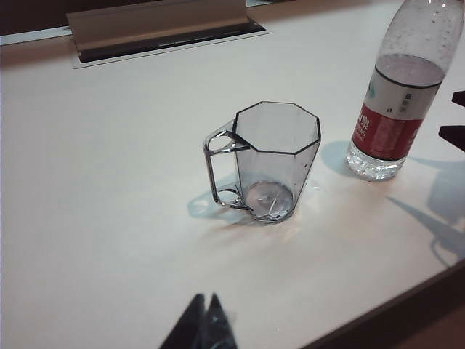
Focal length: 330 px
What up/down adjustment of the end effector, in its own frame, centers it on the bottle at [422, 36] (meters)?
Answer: 0.046 m up
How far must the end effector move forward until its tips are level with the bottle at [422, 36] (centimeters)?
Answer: about 23.9 cm
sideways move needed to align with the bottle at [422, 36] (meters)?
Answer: 0.162 m right
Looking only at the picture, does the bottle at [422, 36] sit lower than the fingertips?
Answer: no
